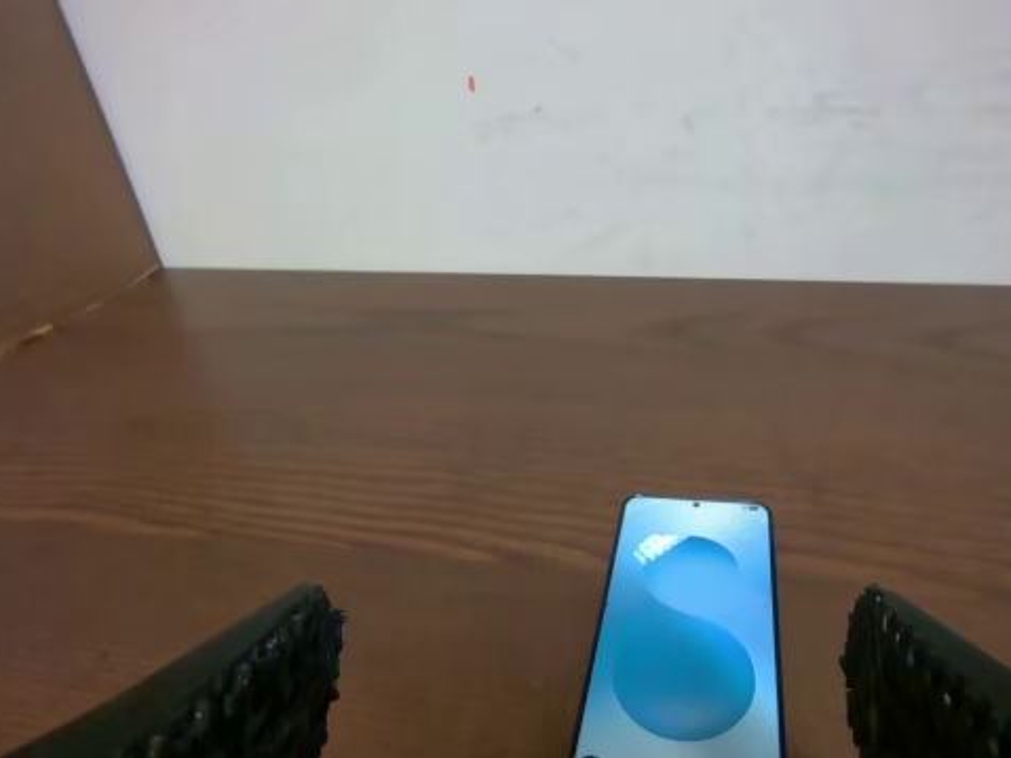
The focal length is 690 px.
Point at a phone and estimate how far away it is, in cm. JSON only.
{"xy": [684, 664], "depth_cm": 27.0}
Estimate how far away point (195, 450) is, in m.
0.42
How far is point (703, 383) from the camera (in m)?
0.47
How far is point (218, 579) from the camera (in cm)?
33.1
